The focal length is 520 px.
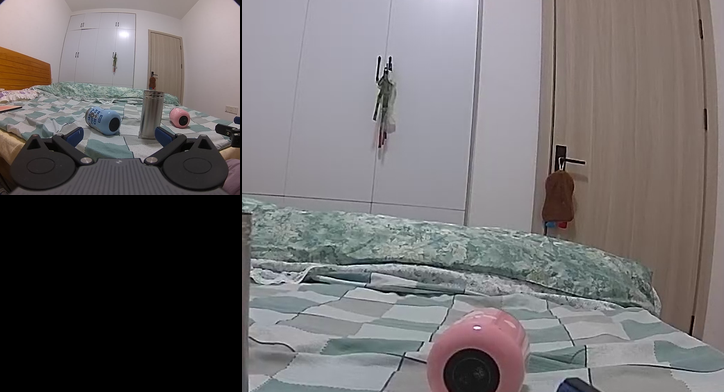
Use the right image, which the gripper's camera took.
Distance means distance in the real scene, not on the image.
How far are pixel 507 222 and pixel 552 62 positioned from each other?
79.9cm

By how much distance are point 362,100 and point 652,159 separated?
4.613 feet

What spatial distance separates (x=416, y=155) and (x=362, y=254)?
1.28 meters

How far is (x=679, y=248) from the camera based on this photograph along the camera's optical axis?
2387 millimetres

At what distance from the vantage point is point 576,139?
2.41 m

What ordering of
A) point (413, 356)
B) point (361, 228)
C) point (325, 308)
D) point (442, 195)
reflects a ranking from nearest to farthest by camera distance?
point (413, 356)
point (325, 308)
point (361, 228)
point (442, 195)

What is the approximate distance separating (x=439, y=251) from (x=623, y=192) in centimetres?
146.9

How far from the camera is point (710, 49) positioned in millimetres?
2484

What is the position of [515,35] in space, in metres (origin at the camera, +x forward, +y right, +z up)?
(2.445, 0.179, 0.784)

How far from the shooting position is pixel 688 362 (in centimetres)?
56.0

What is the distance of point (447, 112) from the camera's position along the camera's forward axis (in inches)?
94.32

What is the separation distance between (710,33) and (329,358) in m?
2.65

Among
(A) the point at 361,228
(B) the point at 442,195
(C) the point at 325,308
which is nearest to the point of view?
(C) the point at 325,308

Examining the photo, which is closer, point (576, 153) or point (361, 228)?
point (361, 228)

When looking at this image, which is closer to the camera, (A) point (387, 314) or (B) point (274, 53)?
(A) point (387, 314)

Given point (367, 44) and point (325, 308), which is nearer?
point (325, 308)

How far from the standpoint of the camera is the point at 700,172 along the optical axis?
242.7 centimetres

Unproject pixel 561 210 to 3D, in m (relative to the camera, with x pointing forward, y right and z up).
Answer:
(2.336, 0.356, -0.060)

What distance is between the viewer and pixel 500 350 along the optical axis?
39.6 centimetres

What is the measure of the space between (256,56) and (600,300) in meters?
2.11

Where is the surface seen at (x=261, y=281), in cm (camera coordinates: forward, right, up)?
(99.4, -45.9, -17.4)

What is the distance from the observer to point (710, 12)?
250.5 centimetres

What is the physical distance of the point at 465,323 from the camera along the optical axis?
1.380ft
